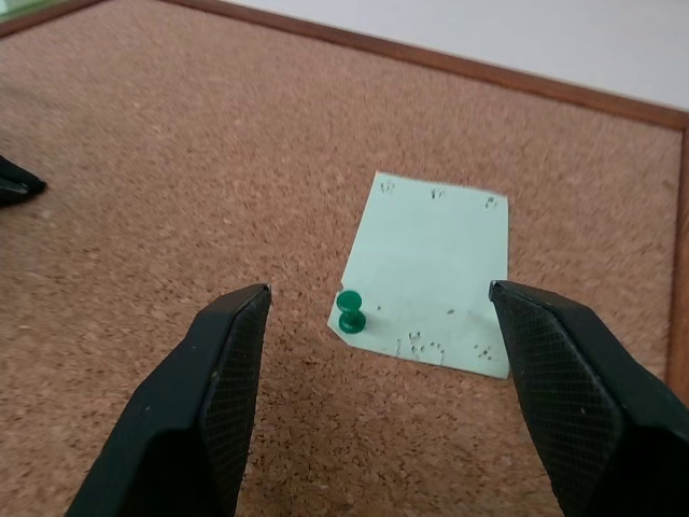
Who's farther from the camera here, point (457, 495) or the green note at (432, 275)?
green note at (432, 275)
which is nearer, point (354, 335) or point (392, 245)
point (354, 335)
distance camera point (286, 110)
(Unit: cm) Leave out the unit.
19.5
The green pushpin at (351, 311) is how far from the camera in cm? Leave out the unit.
11.1
